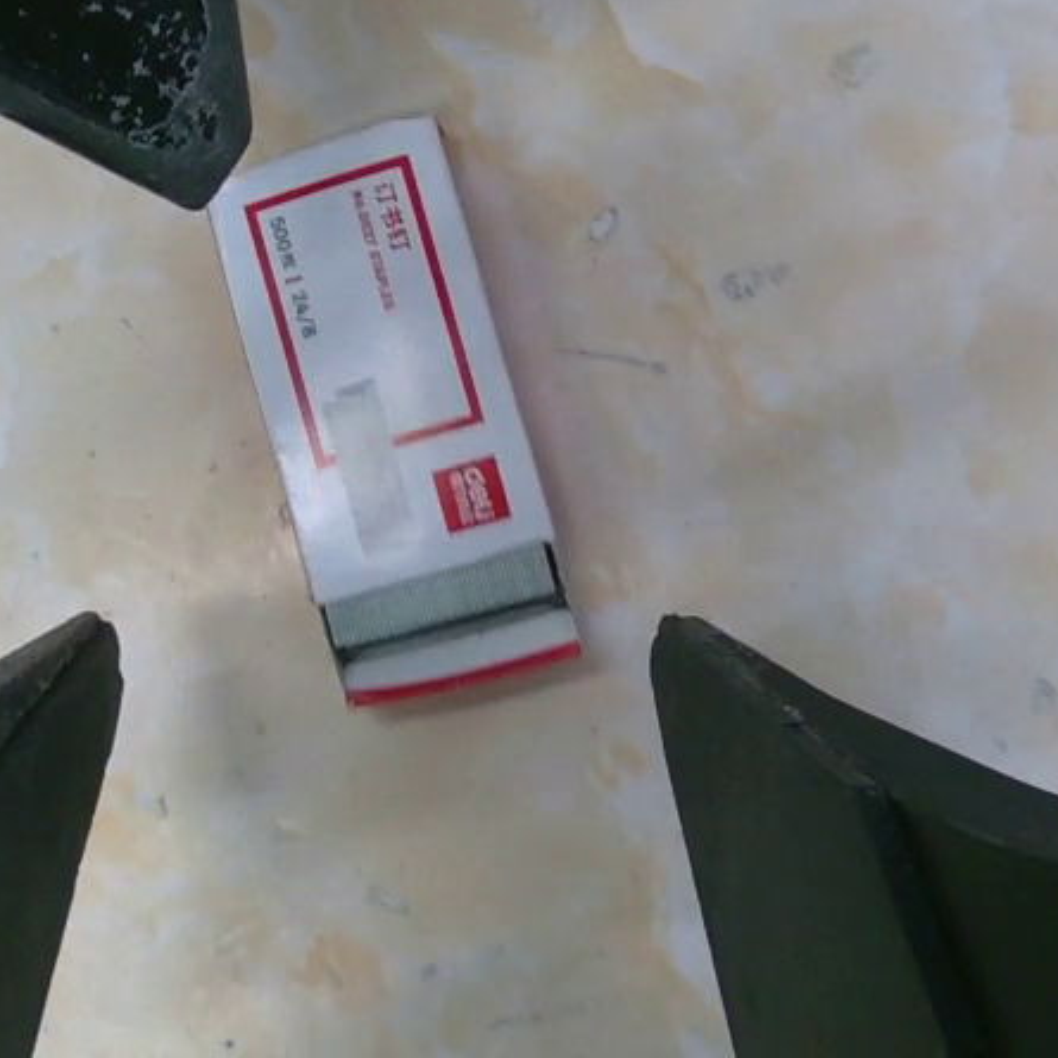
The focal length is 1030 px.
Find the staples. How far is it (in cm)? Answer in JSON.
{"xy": [445, 597], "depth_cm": 15.9}
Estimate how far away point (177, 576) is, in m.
0.173
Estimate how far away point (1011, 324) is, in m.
0.160
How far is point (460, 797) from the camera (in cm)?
16.8
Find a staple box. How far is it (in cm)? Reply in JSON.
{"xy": [386, 372], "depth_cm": 15.8}
